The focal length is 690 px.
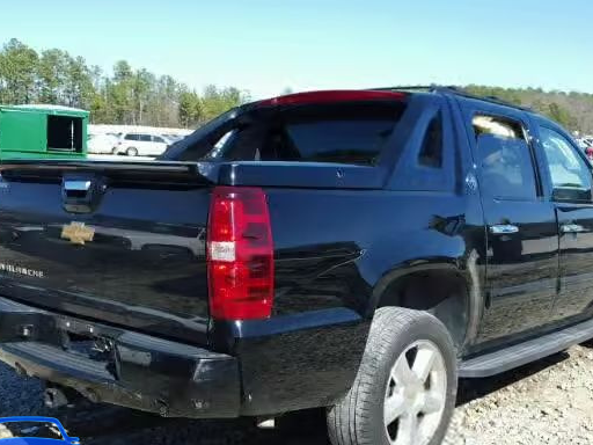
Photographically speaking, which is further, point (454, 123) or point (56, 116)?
point (56, 116)

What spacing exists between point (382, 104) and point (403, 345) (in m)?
1.48

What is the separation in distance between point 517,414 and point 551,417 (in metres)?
0.21

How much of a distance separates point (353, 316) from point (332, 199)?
0.52m

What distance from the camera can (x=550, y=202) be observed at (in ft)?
14.7

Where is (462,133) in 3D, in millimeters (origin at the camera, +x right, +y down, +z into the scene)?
(945, -504, 3937)

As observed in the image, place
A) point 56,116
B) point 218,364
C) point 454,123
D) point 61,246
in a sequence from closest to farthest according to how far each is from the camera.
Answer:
point 218,364
point 61,246
point 454,123
point 56,116

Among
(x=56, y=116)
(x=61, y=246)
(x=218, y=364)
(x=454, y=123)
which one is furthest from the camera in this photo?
(x=56, y=116)

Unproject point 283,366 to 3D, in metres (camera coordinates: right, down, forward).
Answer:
(-0.05, 0.59, 2.82)

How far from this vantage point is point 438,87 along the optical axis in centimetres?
412

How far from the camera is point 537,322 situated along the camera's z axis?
4.47m

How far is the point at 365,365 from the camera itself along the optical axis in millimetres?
3155

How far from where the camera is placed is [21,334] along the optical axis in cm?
338

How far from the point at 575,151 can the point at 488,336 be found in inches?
72.4

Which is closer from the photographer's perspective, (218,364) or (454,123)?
(218,364)

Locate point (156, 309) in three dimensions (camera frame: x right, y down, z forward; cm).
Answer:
(-58, 37, 292)

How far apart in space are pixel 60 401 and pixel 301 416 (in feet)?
4.87

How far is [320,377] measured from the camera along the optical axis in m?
2.97

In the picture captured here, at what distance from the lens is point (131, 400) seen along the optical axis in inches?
112

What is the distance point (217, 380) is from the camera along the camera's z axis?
2.67 meters

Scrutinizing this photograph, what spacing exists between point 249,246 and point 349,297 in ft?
1.89

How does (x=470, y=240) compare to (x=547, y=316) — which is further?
(x=547, y=316)

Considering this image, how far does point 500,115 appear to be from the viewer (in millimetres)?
4369
